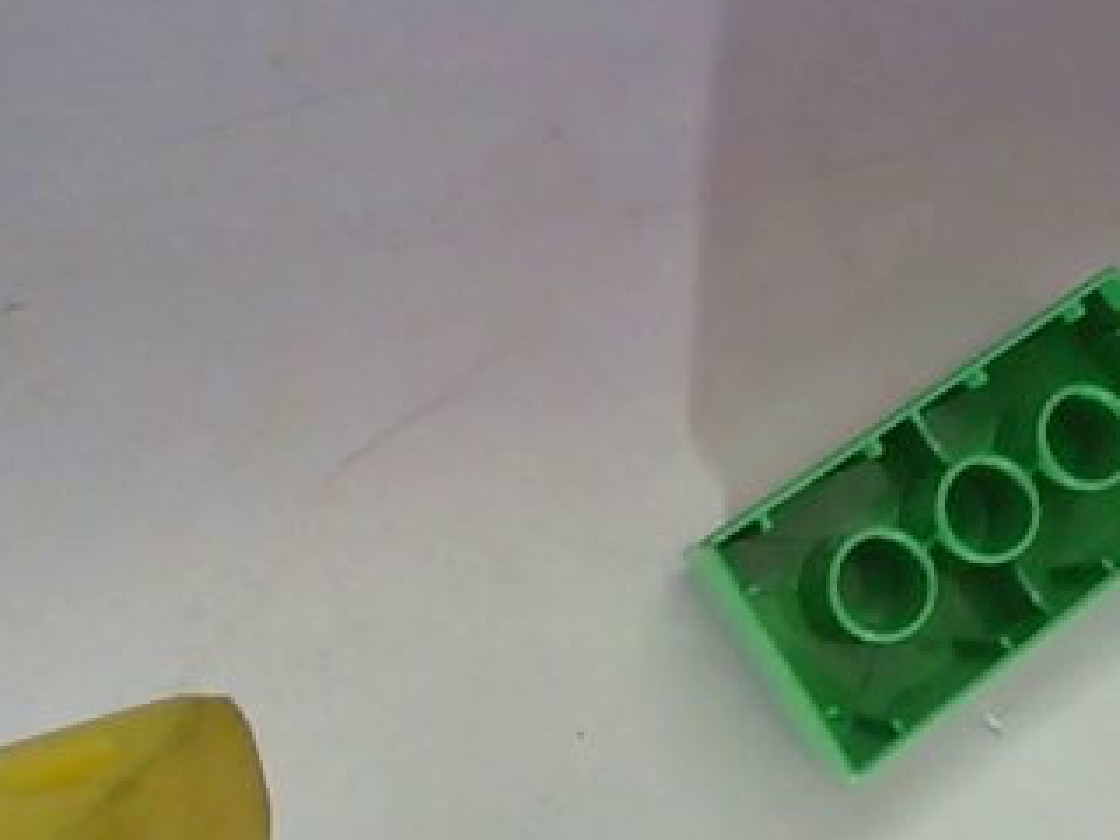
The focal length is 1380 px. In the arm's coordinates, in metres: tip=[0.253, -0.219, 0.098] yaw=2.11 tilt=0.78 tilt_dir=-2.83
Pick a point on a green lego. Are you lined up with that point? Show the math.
Green lego: pixel (978, 519)
Spot straight below the gripper: (644, 733)
Gap right in the image ≈ 0.040 m
Gap up in the image ≈ 0.025 m
Image right, in the arm's axes = (cos(yaw), sin(yaw)) = (cos(2.11), sin(2.11)) = (-0.513, 0.858)
Image up, in the arm's axes = (-sin(yaw), cos(yaw)) = (-0.858, -0.513)
Move = gap right · image right + gap up · image up = 0.040 · (-0.513, 0.858) + 0.025 · (-0.858, -0.513) = (-0.042, 0.021) m
Target = tip + move = (0.253, -0.219) + (-0.042, 0.021) = (0.211, -0.198) m
Length of the move = √((-0.042)² + 0.021²) = 0.047 m
Lined up (within 0.02 m)? 0.047 ≥ 0.02, so no
